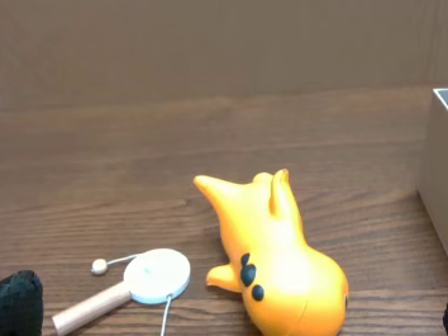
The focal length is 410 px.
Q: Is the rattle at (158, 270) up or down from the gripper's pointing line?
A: In the gripper's frame, pointing straight at the rattle at (158, 270) requires the gripper to move down.
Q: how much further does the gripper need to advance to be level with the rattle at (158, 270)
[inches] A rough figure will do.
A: 7 inches.
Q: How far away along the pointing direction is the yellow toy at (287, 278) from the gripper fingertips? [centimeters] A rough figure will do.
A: 11 centimeters along the approach axis.
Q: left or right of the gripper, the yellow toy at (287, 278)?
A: Should be right.
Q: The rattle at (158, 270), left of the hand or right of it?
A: My answer: left.
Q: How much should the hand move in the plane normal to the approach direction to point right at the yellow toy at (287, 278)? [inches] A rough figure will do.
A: Shift 1 inch to the right and 4 inches down.
